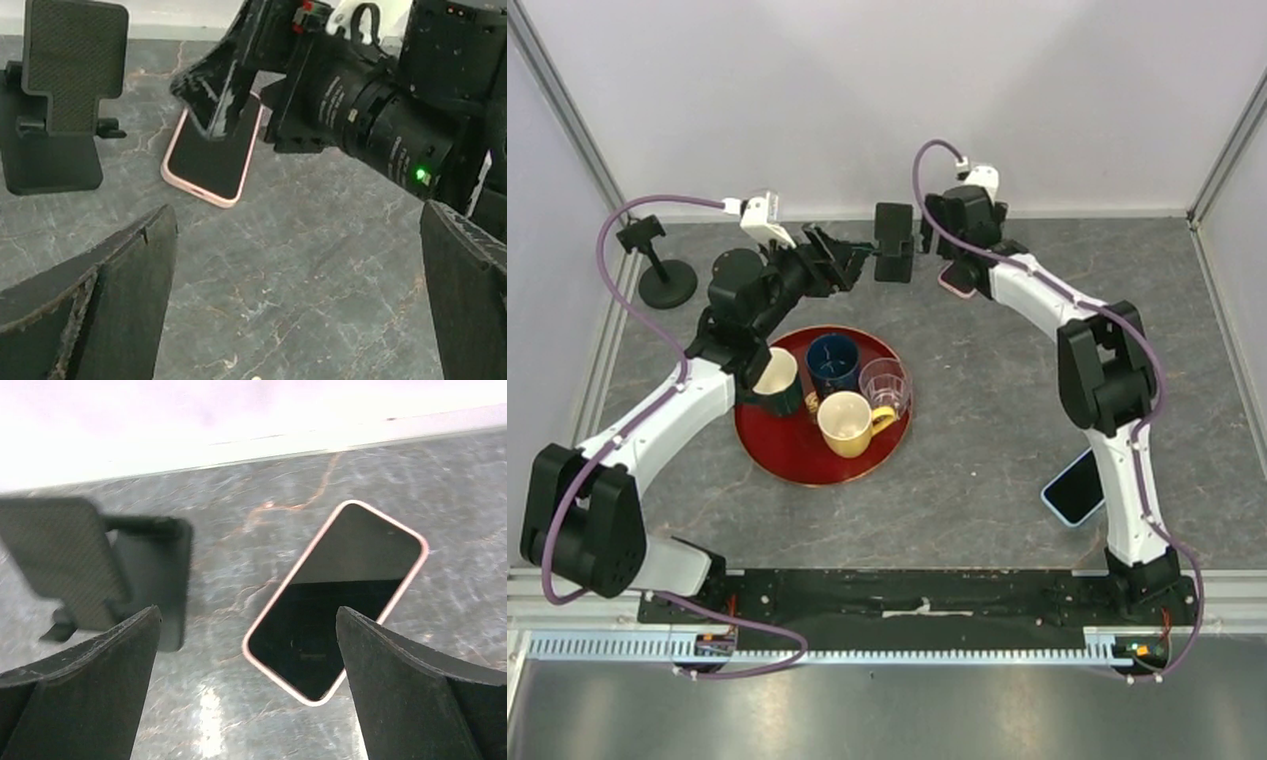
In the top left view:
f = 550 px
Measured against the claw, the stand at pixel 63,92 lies left.
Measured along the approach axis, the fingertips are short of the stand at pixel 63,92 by 19.0 cm.
